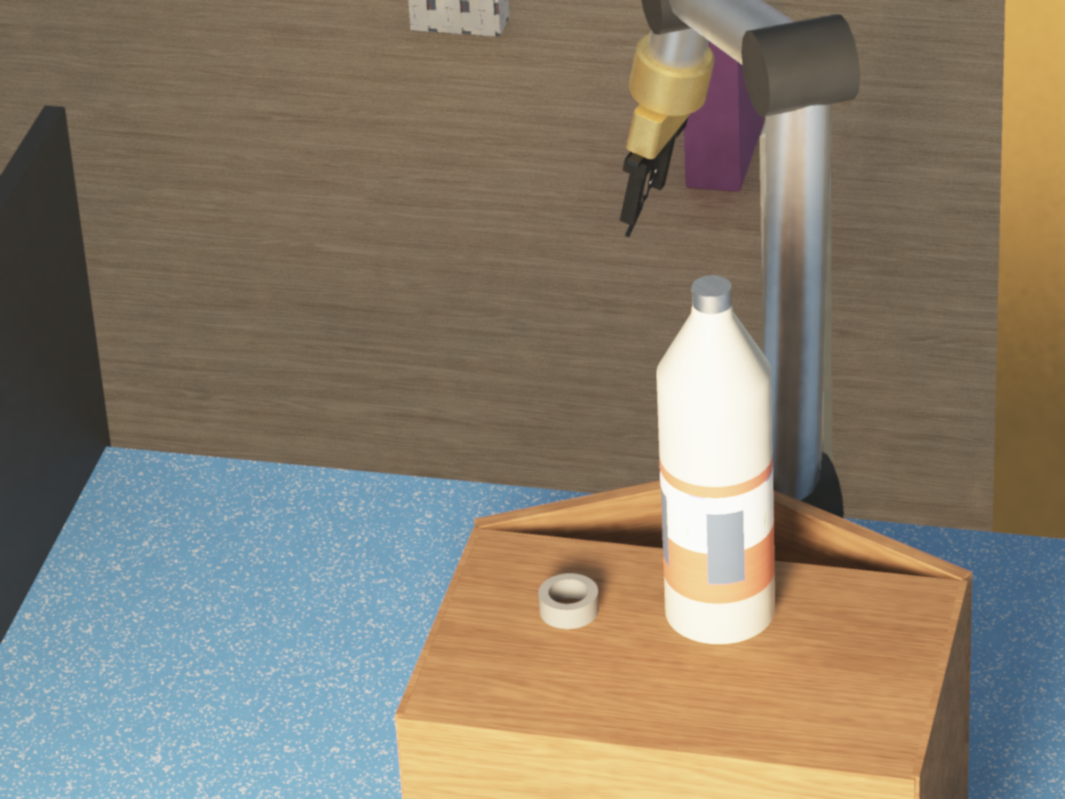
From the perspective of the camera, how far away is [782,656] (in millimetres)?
3078

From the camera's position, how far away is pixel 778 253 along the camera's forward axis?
321.8 centimetres

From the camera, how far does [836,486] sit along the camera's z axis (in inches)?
133.65

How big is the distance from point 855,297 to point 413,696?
8.825 ft

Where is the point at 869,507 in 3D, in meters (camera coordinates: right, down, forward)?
(0.453, 0.145, 5.245)

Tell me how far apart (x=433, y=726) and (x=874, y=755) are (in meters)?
0.344

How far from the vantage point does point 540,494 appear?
3.733 metres

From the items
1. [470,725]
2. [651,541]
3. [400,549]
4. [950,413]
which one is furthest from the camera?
[950,413]

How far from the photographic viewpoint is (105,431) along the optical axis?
3.826 m

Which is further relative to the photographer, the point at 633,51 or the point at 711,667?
the point at 633,51

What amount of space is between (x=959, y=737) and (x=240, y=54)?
10.960 ft

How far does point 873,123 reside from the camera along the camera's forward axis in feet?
19.874

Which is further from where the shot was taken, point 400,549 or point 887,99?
point 887,99

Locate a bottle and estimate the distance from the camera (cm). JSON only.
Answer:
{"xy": [716, 473], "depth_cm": 299.9}

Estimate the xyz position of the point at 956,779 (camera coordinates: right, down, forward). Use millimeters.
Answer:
(349, 312, 3209)

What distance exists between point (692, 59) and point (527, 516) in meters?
0.549

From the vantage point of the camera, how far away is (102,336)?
567.3cm

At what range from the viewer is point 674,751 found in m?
2.989
